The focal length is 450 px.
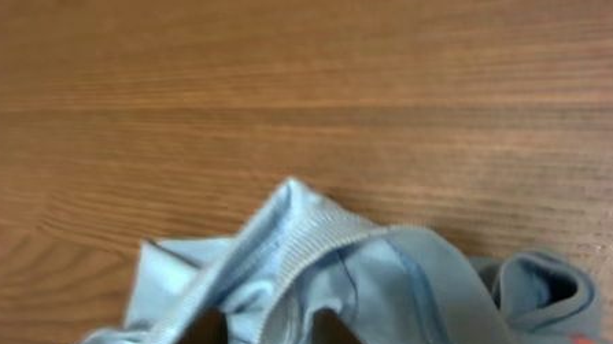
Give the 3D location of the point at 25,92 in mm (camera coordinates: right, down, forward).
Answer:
(-217, -61, 324)

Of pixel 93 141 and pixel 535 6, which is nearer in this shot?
pixel 535 6

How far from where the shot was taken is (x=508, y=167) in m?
0.184

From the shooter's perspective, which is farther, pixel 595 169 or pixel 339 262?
pixel 595 169

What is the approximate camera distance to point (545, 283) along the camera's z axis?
0.464 feet

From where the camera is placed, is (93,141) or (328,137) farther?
(93,141)

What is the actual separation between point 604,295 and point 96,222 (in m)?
0.254

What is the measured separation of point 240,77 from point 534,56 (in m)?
0.142

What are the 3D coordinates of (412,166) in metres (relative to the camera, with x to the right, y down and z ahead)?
(0.045, -0.002, 0.199)

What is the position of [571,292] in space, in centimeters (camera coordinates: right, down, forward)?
(7.9, 3.6, 14.0)

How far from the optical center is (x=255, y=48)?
24.7 cm

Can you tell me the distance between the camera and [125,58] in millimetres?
288

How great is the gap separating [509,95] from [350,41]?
0.078 metres

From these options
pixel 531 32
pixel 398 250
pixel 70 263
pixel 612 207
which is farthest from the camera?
pixel 70 263

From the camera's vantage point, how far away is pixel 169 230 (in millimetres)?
242

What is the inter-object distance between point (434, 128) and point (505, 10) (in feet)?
0.194

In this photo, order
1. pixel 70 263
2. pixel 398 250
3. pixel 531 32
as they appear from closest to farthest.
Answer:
pixel 398 250
pixel 531 32
pixel 70 263

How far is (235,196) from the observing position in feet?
0.757

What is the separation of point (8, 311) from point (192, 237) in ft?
0.506

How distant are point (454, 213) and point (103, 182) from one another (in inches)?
8.09

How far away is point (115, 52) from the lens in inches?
11.52

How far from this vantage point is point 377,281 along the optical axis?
0.144 metres

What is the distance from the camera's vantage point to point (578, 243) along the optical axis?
0.170 metres
